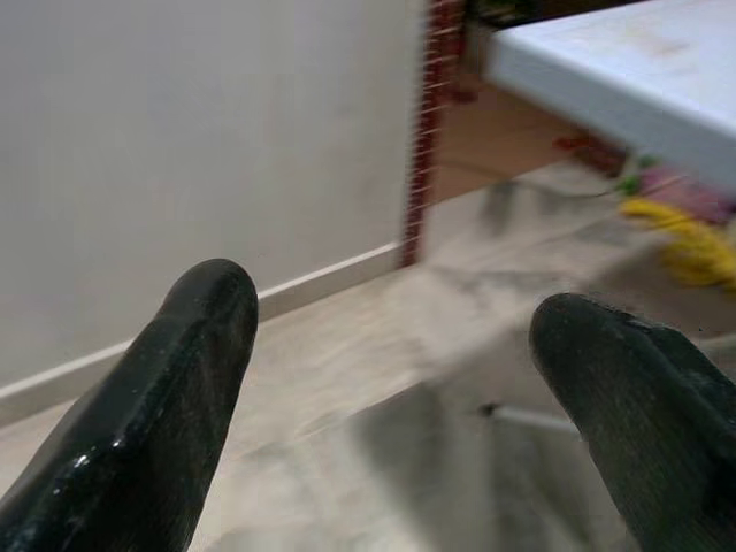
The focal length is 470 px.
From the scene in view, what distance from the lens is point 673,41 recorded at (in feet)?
1.516

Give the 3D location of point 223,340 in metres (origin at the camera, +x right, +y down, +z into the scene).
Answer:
(-0.026, 0.011, 0.080)

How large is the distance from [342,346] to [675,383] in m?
1.025

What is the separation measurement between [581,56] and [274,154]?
1.953 ft

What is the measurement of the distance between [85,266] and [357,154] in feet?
1.809

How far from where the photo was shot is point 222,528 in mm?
818

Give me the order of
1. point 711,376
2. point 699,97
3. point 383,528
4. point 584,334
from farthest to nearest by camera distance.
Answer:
point 383,528 → point 699,97 → point 584,334 → point 711,376

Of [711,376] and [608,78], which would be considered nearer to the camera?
[711,376]

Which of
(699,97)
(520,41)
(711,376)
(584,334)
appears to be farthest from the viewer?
(520,41)

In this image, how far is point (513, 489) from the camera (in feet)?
2.866

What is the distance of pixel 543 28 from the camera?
47.3cm

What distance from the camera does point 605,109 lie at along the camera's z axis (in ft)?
1.284

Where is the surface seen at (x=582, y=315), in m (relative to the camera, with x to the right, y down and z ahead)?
(0.040, 0.008, 0.089)

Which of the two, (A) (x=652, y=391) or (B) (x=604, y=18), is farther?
(B) (x=604, y=18)

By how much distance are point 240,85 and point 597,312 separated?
821 millimetres

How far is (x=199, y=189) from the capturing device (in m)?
0.849

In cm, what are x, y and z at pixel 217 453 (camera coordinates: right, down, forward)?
(-2.8, 3.2, 8.3)

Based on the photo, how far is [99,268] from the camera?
83.7cm

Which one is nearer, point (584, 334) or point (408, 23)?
point (584, 334)

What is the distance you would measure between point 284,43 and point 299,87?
77 mm

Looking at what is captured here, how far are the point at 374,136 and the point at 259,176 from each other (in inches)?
10.01

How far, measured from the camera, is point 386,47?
34.58 inches

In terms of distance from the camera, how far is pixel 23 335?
32.90 inches
